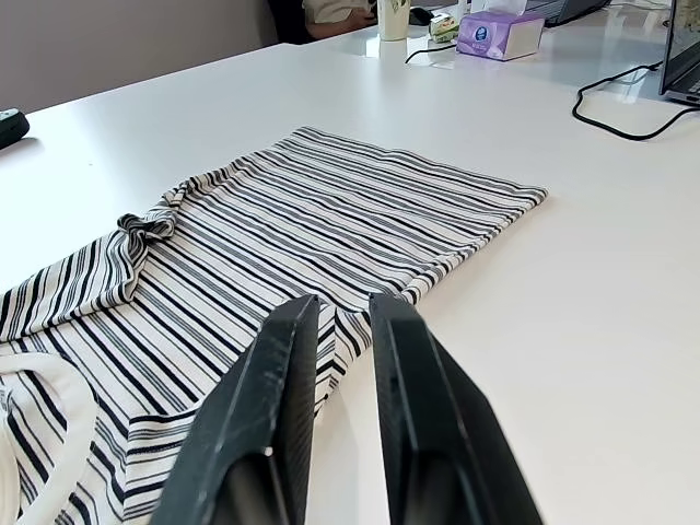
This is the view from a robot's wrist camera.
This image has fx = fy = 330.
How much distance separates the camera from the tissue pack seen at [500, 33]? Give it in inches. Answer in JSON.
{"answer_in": 23.4}

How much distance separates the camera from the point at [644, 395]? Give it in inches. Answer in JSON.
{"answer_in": 7.1}

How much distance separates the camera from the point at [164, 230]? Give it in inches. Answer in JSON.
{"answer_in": 12.0}

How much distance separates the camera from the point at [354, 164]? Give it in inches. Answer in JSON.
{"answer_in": 15.1}

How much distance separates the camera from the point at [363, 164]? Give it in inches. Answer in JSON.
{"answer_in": 15.0}

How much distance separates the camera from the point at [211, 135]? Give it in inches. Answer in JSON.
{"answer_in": 19.2}

